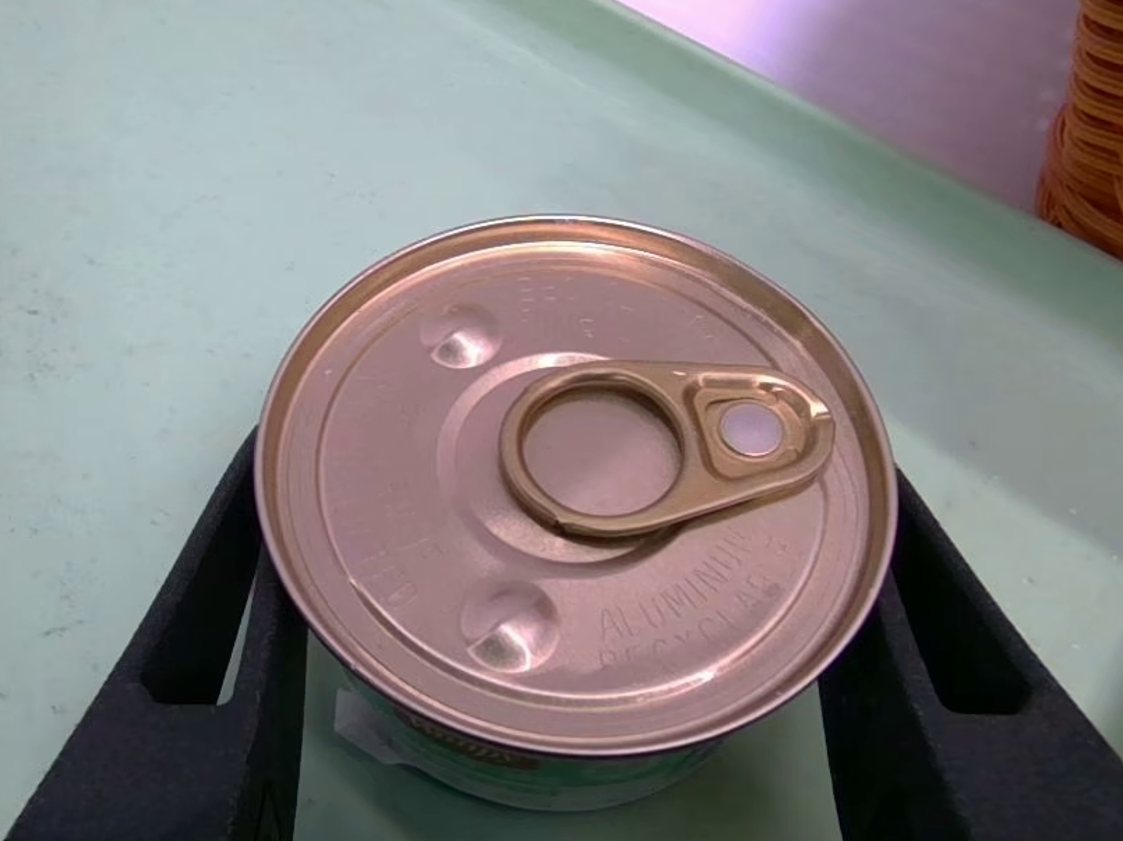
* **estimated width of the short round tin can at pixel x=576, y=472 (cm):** 6.6
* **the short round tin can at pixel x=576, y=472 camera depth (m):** 0.095
